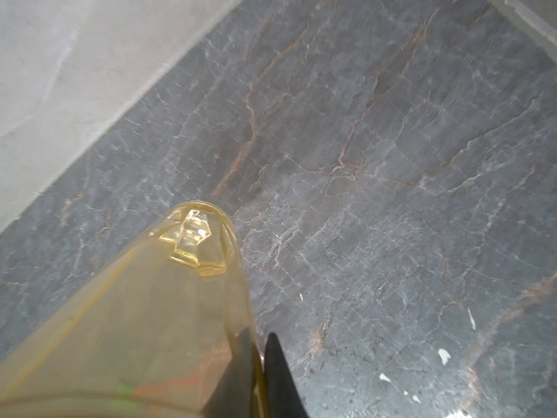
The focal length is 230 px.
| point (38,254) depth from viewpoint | 30.7 cm |
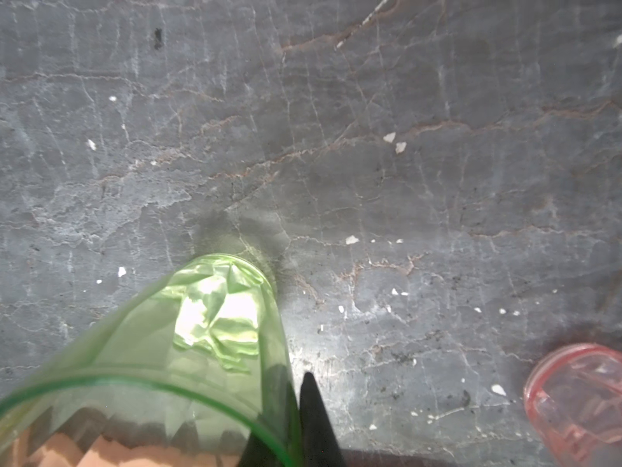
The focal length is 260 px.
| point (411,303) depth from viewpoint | 15.4 cm |
